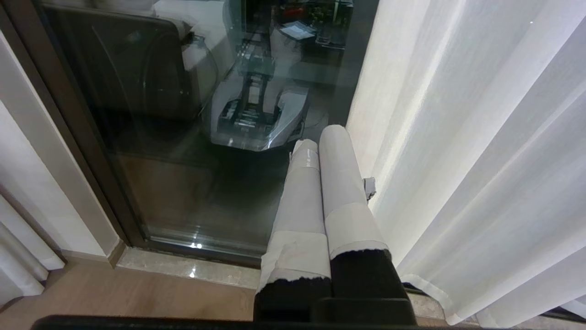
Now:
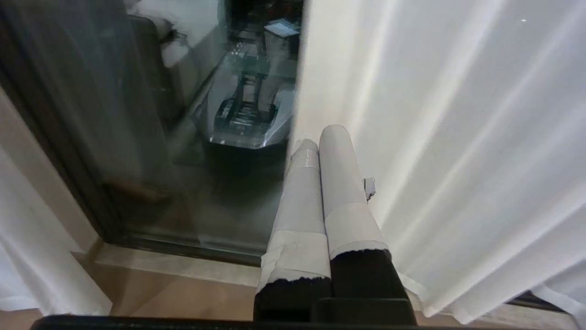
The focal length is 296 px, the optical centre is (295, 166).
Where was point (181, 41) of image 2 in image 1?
[199, 43]
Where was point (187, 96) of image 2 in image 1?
[203, 99]
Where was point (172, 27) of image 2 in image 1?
[190, 30]
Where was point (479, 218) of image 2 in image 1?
[511, 224]
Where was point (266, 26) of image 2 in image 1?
[282, 29]
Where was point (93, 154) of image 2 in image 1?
[114, 158]
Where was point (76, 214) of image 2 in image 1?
[98, 217]
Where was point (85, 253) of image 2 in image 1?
[107, 257]
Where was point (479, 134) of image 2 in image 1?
[511, 135]
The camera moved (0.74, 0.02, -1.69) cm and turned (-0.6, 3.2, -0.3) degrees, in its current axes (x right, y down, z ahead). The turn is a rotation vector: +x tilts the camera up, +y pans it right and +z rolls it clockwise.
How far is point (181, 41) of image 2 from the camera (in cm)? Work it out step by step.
In image 1: (199, 43)
Lens distortion: small
Corrected for the turn = (199, 43) rotated by (0.6, -3.2, 0.3) degrees = (181, 36)
Parallax in y = 36 - 41 = -5 px, too small to triangulate
Estimated depth ≈ 60.3 cm
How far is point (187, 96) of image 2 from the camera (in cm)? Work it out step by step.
In image 1: (203, 99)
Lens distortion: small
Corrected for the turn = (203, 99) rotated by (0.6, -3.2, 0.3) degrees = (185, 94)
Parallax in x = 185 - 187 = -2 px, too small to triangulate
Estimated depth ≈ 69.4 cm
